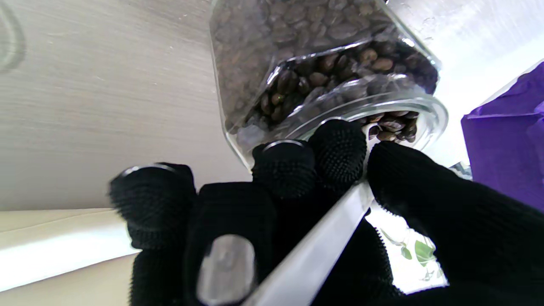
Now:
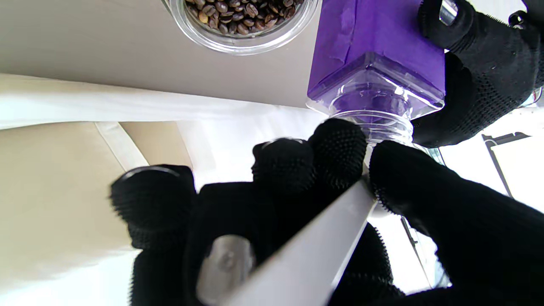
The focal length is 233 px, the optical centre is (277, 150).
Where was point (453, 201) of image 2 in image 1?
on the gripper
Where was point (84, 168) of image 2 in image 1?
out of view
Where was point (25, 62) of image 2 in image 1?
[100, 197]
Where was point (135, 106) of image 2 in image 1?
hidden
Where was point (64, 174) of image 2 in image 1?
out of view
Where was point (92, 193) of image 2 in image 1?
out of view
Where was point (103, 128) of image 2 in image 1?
hidden
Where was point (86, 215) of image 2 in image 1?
out of view
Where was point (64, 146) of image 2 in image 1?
[123, 285]
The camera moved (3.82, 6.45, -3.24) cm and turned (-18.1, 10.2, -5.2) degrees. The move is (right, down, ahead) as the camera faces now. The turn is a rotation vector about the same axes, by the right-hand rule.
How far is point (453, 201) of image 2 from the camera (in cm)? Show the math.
Match in image 1: it moves with the camera, so can't triangulate
Depth ~ 6.1 cm
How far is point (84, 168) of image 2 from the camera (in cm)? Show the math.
Match in image 1: out of view, so can't triangulate
Depth ~ 33.0 cm
